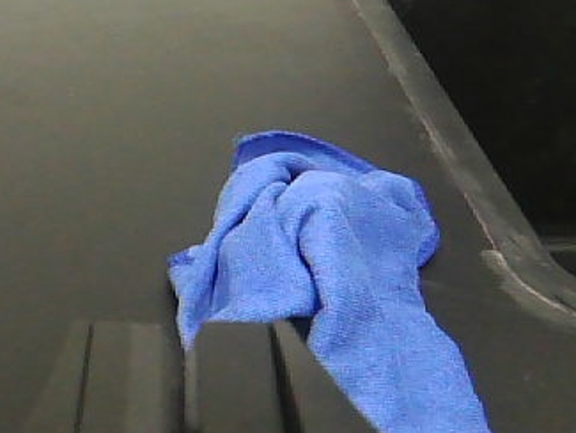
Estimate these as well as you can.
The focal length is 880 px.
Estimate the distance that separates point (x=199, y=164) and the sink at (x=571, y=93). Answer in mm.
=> approx. 447mm
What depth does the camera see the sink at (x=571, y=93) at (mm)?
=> approx. 787mm
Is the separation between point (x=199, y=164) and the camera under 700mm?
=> yes
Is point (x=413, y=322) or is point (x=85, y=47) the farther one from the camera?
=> point (x=85, y=47)
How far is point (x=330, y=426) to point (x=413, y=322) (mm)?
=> approx. 220mm
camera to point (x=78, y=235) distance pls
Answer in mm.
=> approx. 396mm
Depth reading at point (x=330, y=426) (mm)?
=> approx. 93mm
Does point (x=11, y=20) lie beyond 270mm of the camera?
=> yes
